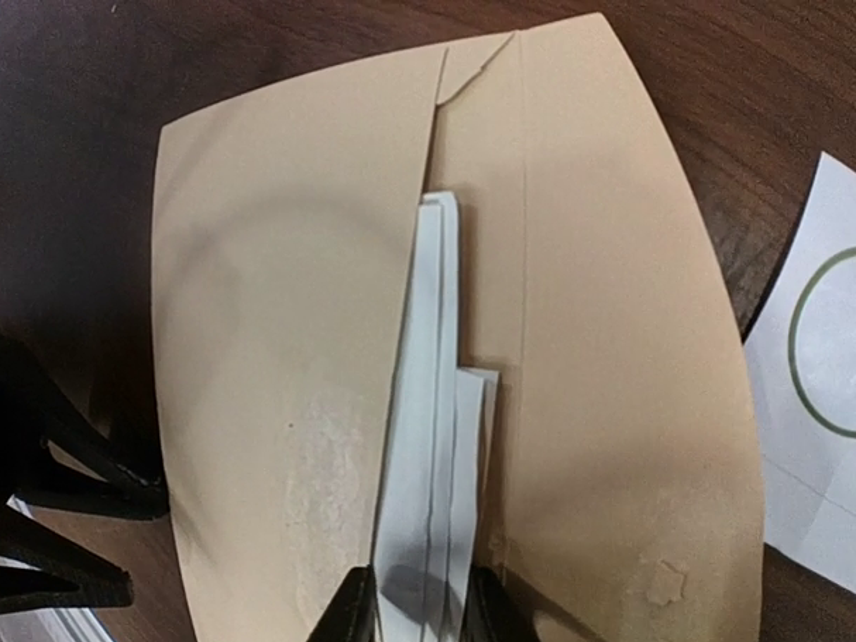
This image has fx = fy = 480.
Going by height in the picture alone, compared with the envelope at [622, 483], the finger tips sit lower.
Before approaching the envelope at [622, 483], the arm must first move 0.035 metres to the right and 0.033 metres up.
